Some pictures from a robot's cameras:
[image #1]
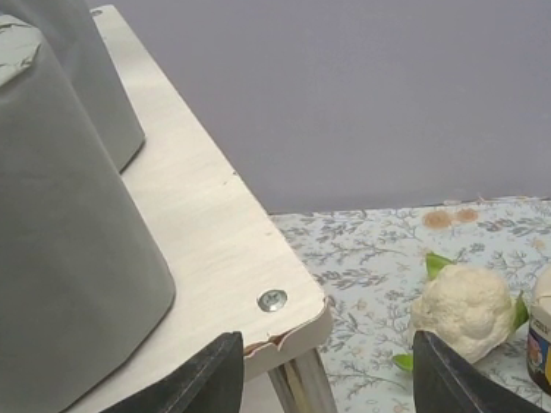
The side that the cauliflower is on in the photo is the right.
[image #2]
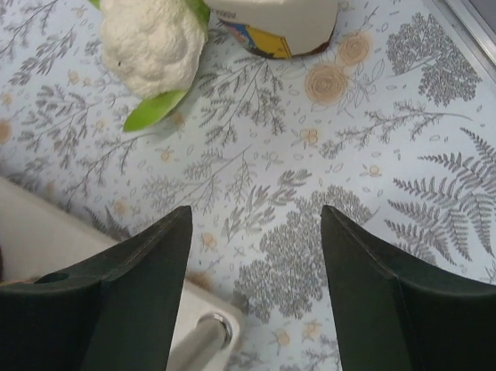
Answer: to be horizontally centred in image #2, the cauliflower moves right.
